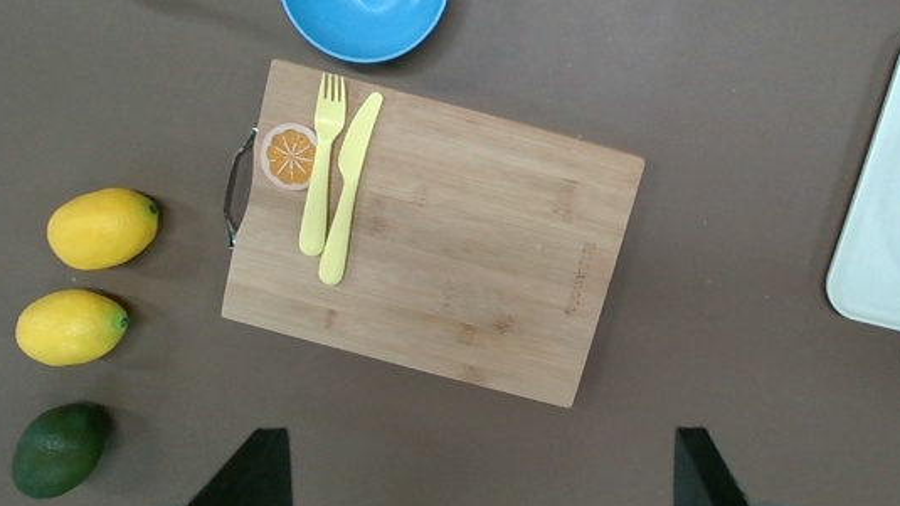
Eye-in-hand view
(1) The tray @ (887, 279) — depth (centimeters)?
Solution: around 58.0 centimeters
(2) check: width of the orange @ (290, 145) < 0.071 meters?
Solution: yes
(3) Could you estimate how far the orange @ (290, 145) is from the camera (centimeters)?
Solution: around 55.7 centimeters
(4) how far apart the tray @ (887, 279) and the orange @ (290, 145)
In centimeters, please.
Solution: around 53.9 centimeters
